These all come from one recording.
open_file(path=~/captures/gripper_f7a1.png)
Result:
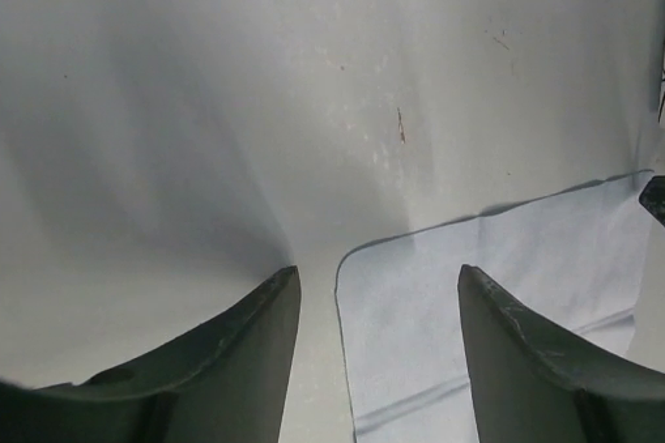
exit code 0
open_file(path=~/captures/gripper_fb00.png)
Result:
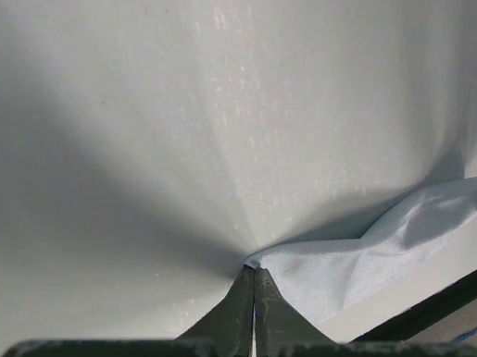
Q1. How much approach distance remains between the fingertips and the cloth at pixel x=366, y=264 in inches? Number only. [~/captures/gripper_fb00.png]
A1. 0.8

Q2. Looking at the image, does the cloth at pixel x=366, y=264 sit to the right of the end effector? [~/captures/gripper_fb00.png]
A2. yep

